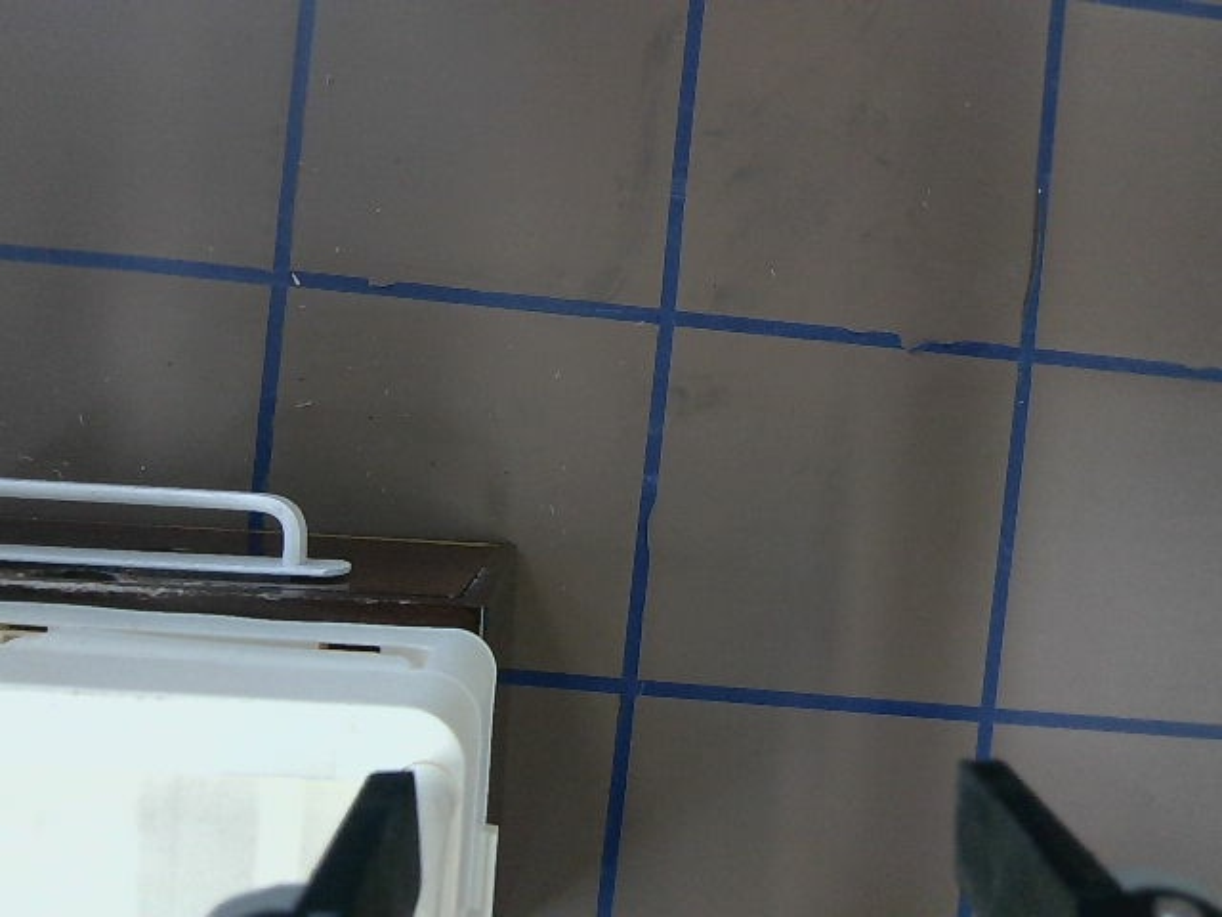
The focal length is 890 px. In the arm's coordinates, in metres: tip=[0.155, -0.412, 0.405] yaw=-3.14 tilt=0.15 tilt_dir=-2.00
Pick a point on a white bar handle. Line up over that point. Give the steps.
White bar handle: pixel (65, 491)
Going straight down, the gripper lands at: (599, 576)
Error right in the image ≈ -0.263 m
Error up in the image ≈ 0.057 m
Image right, in the arm's axes = (cos(yaw), sin(yaw)) = (cos(-3.14), sin(-3.14)) = (-1.000, -0.002)
Image up, in the arm's axes = (-sin(yaw), cos(yaw)) = (0.002, -1.000)
Move = error right × image right + error up × image up = -0.263 × (-1.000, -0.002) + 0.057 × (0.002, -1.000) = (0.263, -0.056) m
Target = tip + move = (0.155, -0.412) + (0.263, -0.056) = (0.418, -0.468) m
Distance to move = √(0.263² + (-0.056)²) = 0.269 m
Lined up before the move (within 0.02 m)? 0.269 ≥ 0.02, so no
